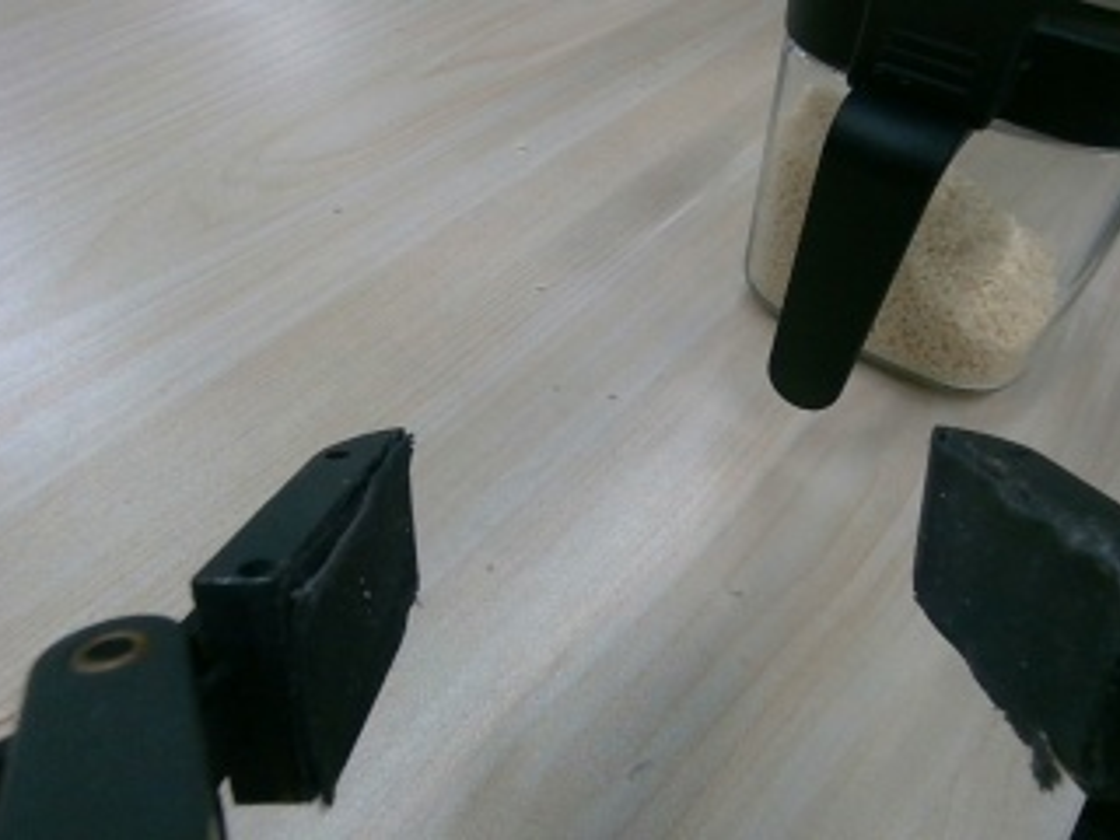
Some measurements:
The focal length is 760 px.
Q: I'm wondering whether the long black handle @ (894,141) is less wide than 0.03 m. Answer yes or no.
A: Yes.
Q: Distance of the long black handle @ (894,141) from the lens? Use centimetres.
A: Around 11.6 cm.
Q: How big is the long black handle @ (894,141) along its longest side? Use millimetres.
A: Around 56 mm.
